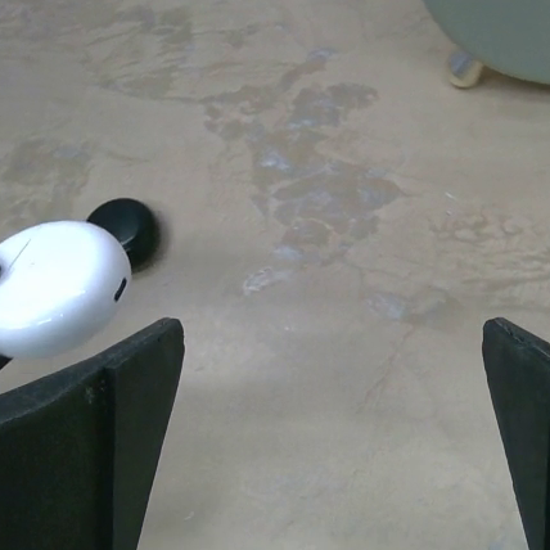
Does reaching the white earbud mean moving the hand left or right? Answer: left
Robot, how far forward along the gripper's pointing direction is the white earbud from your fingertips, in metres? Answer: 0.010
